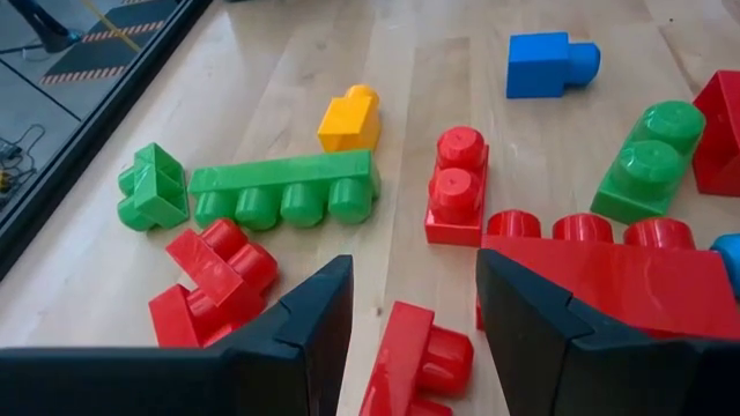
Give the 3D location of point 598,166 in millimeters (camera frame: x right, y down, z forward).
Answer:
(136, -27, 224)

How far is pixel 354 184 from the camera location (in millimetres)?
225

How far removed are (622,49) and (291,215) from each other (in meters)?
0.272

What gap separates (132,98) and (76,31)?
3.577 meters

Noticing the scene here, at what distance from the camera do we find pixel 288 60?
0.377 m

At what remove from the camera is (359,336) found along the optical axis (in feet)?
0.646

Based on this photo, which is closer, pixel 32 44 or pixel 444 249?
pixel 444 249

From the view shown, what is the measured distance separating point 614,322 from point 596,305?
0.102m

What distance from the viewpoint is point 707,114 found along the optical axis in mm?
206

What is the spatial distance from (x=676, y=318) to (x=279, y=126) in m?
0.286

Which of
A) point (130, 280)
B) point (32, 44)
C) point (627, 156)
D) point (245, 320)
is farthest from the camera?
point (32, 44)

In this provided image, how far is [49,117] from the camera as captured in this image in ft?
7.471

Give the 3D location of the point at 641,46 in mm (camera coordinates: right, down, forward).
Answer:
(200, -123, 276)

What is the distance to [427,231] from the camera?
0.211m

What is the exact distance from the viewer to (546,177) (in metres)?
0.229

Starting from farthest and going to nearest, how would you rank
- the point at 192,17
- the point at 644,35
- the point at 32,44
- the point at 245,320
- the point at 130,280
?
the point at 32,44 > the point at 192,17 > the point at 644,35 > the point at 130,280 > the point at 245,320

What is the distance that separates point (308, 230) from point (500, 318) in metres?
0.175

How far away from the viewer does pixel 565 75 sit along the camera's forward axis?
252mm

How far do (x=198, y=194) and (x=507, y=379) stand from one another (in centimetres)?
22.6

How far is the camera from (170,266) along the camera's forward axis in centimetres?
25.4

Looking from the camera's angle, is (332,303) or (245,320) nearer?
(332,303)

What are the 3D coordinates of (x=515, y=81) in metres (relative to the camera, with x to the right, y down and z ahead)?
(0.100, -0.092, 0.262)
